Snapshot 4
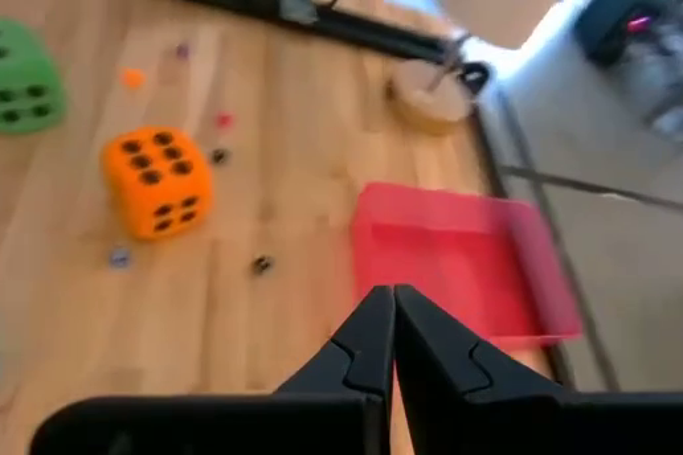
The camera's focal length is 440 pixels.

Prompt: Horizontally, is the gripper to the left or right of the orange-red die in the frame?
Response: Right

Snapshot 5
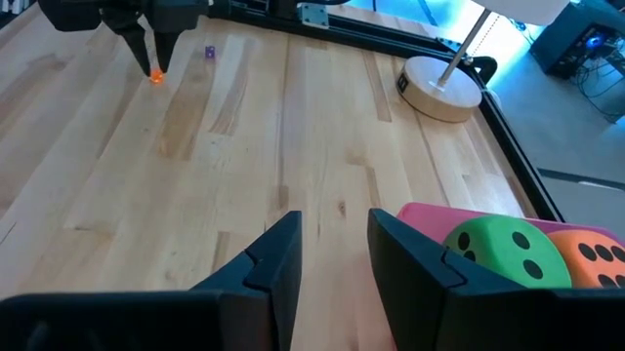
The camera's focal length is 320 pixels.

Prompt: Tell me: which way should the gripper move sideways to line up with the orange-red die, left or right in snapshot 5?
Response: Right

